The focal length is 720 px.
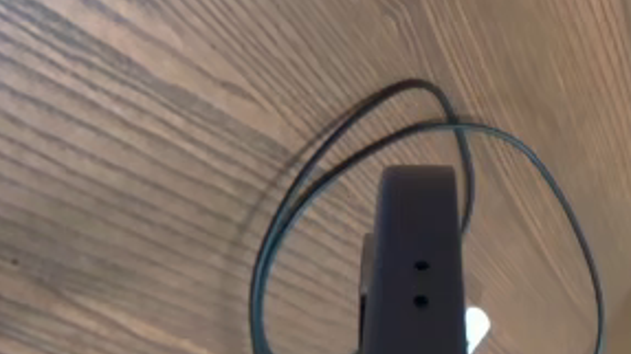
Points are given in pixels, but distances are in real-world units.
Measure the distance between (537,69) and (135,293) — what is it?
311mm

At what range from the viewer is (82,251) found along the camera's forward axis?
32.9 cm

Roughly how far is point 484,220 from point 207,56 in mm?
300

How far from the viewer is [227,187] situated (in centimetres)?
36.5

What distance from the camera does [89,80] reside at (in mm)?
295

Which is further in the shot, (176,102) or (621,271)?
(621,271)

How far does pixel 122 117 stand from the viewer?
31.1cm

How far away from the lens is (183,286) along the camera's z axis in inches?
14.79

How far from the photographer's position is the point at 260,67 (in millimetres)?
343

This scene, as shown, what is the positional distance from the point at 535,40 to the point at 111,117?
29.8cm

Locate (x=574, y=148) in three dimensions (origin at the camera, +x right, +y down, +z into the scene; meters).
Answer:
(0.223, -0.025, 0.589)

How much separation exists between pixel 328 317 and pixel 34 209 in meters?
0.219

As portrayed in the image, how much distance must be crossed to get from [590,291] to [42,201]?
2.104 ft

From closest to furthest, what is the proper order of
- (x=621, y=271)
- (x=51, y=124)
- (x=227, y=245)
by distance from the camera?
1. (x=51, y=124)
2. (x=227, y=245)
3. (x=621, y=271)

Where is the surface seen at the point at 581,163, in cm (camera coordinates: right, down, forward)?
(23.8, -1.2, 61.3)

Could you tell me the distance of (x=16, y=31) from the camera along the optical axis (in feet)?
0.886

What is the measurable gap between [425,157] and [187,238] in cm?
17.0

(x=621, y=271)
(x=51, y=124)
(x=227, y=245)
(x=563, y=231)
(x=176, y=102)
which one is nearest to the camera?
(x=51, y=124)

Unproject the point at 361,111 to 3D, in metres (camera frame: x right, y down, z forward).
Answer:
(0.027, -0.036, 0.398)

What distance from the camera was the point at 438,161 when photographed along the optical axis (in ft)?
1.540

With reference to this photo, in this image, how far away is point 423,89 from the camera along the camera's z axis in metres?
0.426

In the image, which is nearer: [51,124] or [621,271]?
[51,124]
